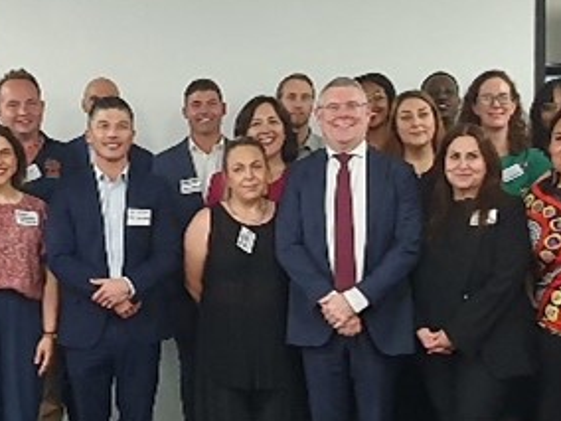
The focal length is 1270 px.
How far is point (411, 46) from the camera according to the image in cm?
633

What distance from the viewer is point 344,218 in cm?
411

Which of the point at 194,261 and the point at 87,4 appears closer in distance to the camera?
the point at 194,261

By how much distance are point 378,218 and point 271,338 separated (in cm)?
52

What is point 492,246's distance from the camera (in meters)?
4.03

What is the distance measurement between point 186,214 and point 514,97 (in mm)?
1328

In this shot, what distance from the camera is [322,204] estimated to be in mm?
4110

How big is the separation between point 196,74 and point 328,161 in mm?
2356

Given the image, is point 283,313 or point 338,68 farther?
point 338,68

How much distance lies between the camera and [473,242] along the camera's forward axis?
159 inches

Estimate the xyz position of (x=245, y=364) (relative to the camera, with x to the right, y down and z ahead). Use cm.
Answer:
(-12, 50, 416)

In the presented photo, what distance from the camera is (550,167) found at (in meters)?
4.63

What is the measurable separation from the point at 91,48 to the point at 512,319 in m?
3.13

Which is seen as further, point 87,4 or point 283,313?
point 87,4

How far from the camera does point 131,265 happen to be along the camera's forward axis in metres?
4.19

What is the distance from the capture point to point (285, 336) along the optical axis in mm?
4167

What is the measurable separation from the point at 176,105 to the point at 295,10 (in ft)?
2.43

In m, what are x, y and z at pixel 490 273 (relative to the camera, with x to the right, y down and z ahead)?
(0.63, 0.20, 4.02)

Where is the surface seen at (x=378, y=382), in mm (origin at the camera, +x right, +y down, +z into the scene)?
(306, 554, 4153)

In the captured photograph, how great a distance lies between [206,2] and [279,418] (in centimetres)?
275

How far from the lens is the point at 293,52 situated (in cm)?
636
